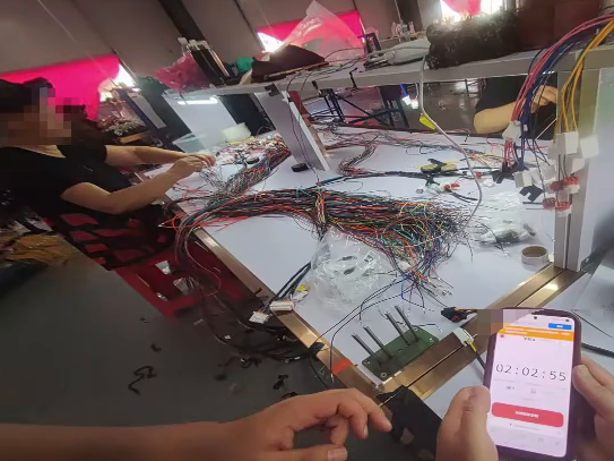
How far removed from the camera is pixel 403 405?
36.9 cm

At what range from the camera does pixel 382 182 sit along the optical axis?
103.3cm

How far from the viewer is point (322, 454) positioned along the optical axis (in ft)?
0.796

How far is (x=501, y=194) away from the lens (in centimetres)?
72.1

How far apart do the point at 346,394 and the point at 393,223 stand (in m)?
0.522

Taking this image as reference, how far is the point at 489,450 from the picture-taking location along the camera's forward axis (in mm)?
230

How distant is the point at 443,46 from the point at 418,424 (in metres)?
0.556

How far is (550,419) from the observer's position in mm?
237

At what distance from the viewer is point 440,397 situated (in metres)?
0.355

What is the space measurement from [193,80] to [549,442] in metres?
1.775

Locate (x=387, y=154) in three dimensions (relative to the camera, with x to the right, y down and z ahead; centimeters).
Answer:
(28.2, -35.4, 128.1)

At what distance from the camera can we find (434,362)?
1.327ft

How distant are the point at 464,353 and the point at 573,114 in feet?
1.235

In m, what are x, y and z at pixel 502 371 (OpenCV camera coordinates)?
(0.173, 0.172, 0.277)

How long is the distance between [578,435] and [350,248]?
1.635 ft

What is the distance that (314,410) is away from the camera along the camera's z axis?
271mm

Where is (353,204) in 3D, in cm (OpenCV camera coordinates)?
(11.6, -8.8, 91.9)
